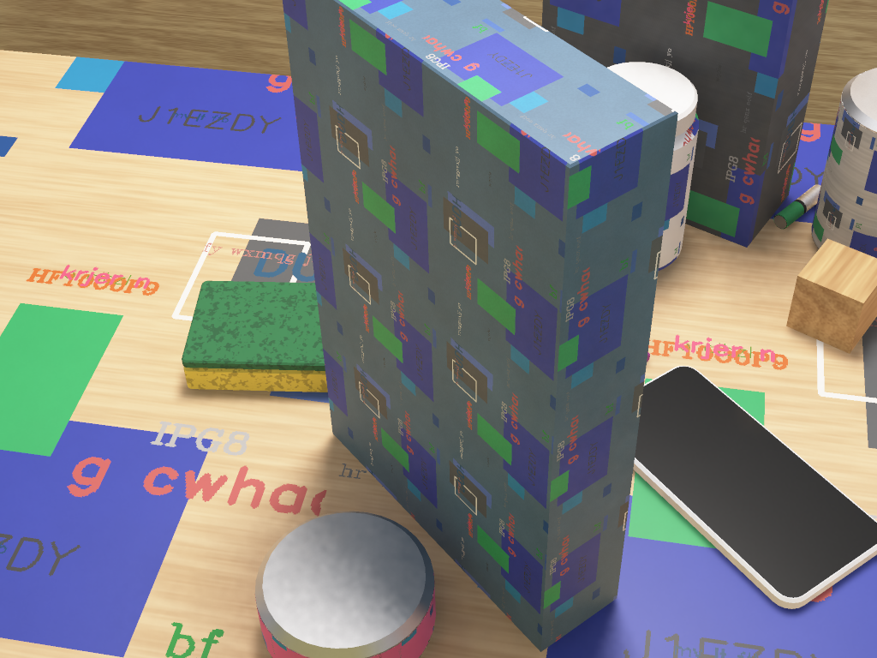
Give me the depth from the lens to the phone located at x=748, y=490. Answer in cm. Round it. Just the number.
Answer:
69
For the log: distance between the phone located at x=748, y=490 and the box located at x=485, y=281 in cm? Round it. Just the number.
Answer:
25
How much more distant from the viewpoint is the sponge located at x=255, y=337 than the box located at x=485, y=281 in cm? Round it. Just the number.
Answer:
24
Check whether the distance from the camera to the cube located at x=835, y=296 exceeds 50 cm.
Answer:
Yep
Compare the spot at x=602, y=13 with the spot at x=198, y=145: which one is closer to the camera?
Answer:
spot at x=602, y=13
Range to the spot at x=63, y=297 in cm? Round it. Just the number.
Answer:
82
